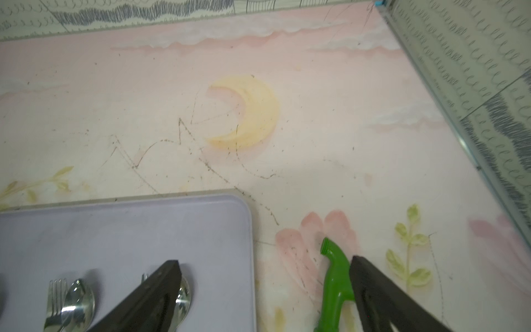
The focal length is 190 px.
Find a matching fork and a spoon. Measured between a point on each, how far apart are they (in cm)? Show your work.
Matching fork: at (58, 287), depth ~ 22.6 cm
Spoon: at (78, 308), depth ~ 21.2 cm
Gap across the image ~ 4.1 cm
Depth gap = 22.6 - 21.2 = 1.4 cm
Distance = sqrt(gap across the image**2 + depth gap**2) = sqrt(4.1**2 + 1.4**2) = 4.3 cm
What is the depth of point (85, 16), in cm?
43.1
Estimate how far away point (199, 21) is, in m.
0.441
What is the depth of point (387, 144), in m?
0.296
